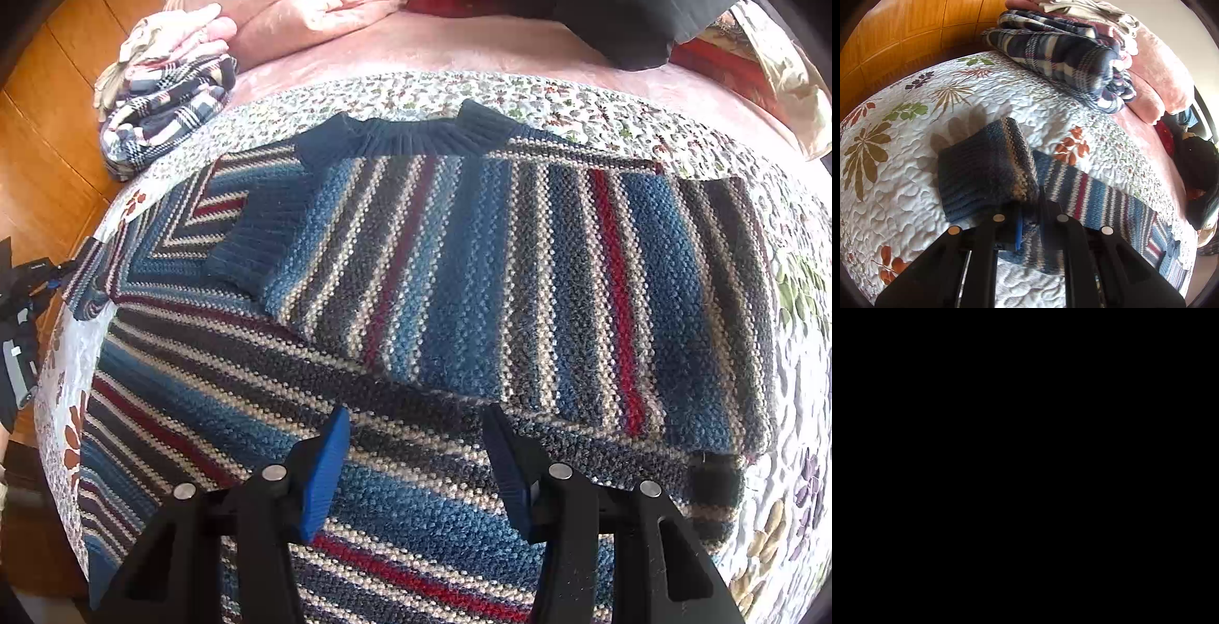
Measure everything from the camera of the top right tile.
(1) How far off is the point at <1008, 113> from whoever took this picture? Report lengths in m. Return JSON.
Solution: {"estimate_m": 0.236}
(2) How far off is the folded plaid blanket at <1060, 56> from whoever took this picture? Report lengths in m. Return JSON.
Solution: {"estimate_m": 0.223}
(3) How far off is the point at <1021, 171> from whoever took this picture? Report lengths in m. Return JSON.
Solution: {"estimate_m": 0.119}
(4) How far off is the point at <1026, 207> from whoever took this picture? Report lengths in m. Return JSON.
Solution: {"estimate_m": 0.106}
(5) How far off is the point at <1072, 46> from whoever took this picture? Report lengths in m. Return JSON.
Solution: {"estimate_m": 0.198}
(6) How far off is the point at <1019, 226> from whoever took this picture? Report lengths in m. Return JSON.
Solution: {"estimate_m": 0.076}
